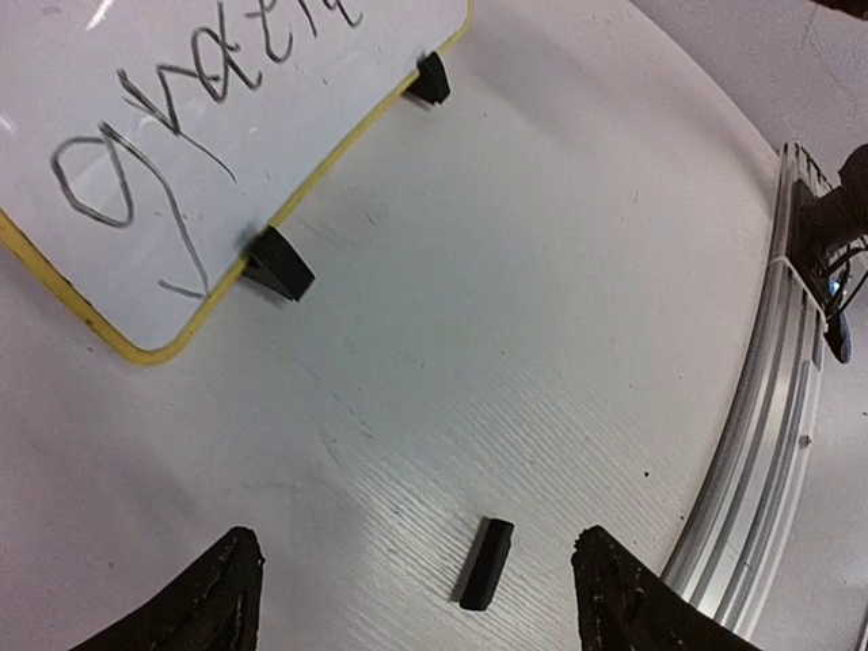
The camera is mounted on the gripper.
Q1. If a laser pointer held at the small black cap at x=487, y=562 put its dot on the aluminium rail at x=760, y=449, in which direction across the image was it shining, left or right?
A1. right

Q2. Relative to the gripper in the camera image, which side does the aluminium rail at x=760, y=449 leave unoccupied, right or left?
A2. left

